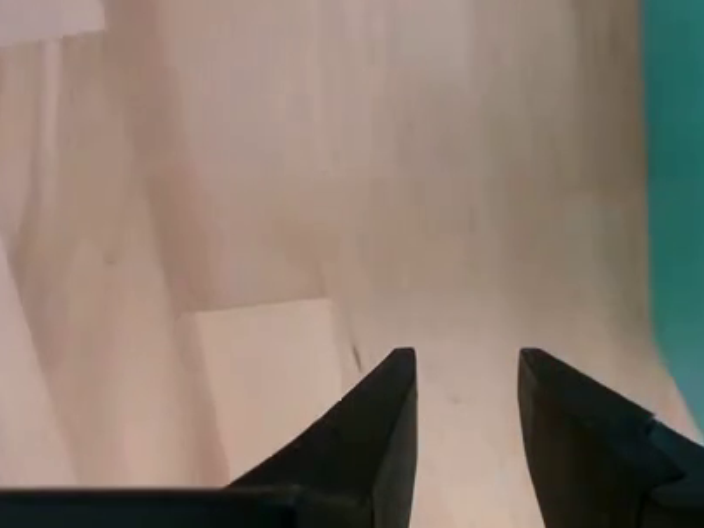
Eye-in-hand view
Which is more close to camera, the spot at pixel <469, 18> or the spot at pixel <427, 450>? The spot at pixel <469, 18>
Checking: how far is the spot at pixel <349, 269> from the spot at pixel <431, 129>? Around 0.044 meters
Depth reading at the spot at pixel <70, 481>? Around 0.194 meters
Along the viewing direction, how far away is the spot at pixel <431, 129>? Around 0.148 meters
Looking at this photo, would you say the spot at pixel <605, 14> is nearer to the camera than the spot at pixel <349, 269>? Yes
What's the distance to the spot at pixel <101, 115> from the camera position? Around 0.164 meters
